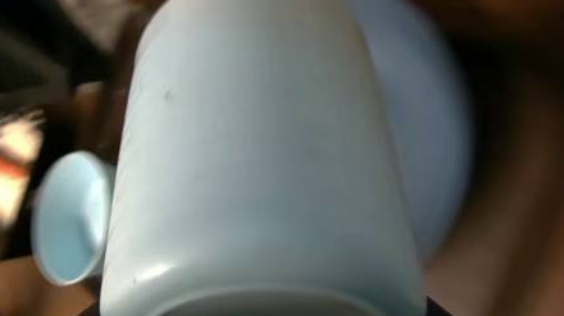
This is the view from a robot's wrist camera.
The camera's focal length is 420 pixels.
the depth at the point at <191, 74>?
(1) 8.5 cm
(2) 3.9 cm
(1)
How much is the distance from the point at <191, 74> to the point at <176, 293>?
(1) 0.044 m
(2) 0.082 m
(1)
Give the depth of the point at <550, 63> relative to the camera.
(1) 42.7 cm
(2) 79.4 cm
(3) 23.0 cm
(3)
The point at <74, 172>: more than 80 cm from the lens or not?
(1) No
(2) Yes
(1)
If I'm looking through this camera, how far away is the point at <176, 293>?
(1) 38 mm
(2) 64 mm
(2)
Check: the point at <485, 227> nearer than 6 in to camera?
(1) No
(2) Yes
(1)
